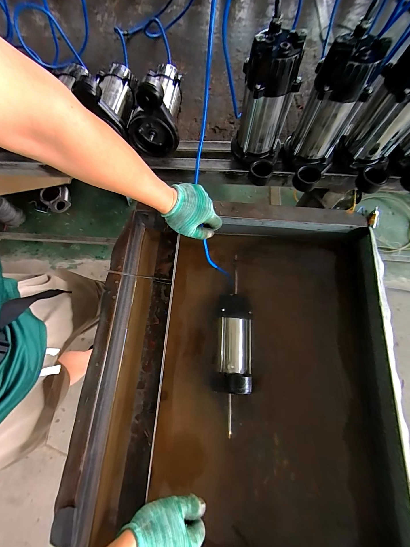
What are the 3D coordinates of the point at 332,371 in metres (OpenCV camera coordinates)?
(0.305, 0.234, 0.563)

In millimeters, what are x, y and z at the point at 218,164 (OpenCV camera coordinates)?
(34, -287, 582)

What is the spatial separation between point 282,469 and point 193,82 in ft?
3.621

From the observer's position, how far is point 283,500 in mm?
530

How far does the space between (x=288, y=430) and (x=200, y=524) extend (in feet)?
0.945

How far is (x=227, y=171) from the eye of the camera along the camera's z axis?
57.7 cm

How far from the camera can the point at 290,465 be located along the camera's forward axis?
552mm

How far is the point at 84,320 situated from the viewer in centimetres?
53.8

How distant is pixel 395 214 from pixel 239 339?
4.955ft

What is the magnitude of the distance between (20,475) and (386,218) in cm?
237.8

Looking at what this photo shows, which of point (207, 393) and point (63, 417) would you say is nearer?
point (207, 393)

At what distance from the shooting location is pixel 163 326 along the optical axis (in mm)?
461

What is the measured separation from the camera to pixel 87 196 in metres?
1.445

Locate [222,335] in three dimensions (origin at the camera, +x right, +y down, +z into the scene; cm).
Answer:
(4.2, 15.5, 58.2)

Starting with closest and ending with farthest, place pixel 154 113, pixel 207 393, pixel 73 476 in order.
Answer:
pixel 73 476 < pixel 154 113 < pixel 207 393

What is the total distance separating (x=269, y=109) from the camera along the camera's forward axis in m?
0.439

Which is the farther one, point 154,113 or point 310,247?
point 310,247

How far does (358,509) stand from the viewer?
47.9cm

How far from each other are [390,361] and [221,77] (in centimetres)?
87.8

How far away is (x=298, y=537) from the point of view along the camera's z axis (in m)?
0.495

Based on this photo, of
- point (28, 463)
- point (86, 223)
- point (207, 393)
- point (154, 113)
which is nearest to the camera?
point (154, 113)

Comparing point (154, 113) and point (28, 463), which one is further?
point (28, 463)

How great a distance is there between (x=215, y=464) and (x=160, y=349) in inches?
13.96
